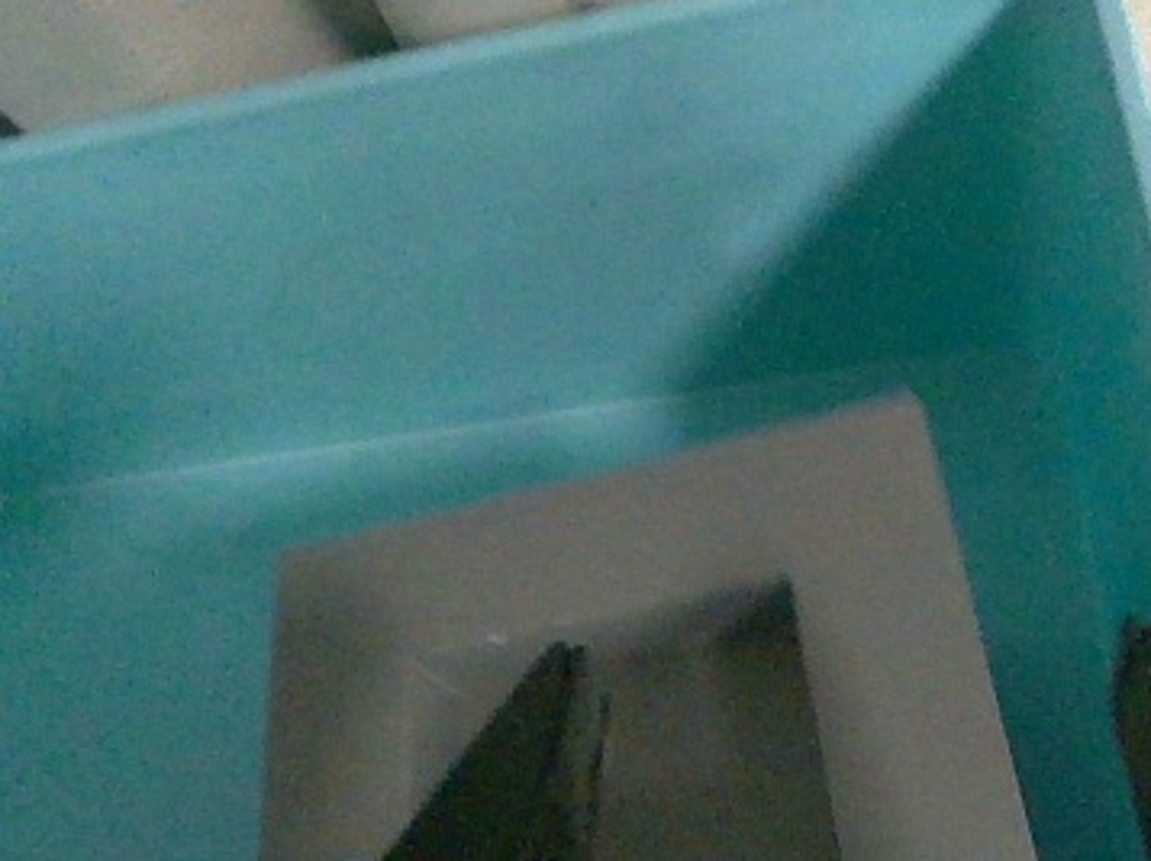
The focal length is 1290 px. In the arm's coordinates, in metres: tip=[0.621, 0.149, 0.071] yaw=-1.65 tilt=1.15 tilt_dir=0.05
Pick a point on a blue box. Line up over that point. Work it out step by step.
Blue box: at (14, 404)
Where the gripper would land: (890, 844)
Gap right in the picture ≈ -0.181 m
Gap up in the picture ≈ 0.109 m
Picture right, in the arm's axes = (cos(yaw), sin(yaw)) = (cos(-1.65), sin(-1.65)) = (-0.079, -0.997)
Picture up, in the arm's axes = (-sin(yaw), cos(yaw)) = (0.997, -0.079)
Move = gap right × picture right + gap up × picture up = -0.181 × (-0.079, -0.997) + 0.109 × (0.997, -0.079) = (0.123, 0.172) m
Target = tip + move = (0.621, 0.149) + (0.123, 0.172) = (0.744, 0.321) m
Distance to move = √(0.123² + 0.172²) = 0.211 m
Lined up already (within 0.02 m)? 0.211 ≥ 0.02, so no
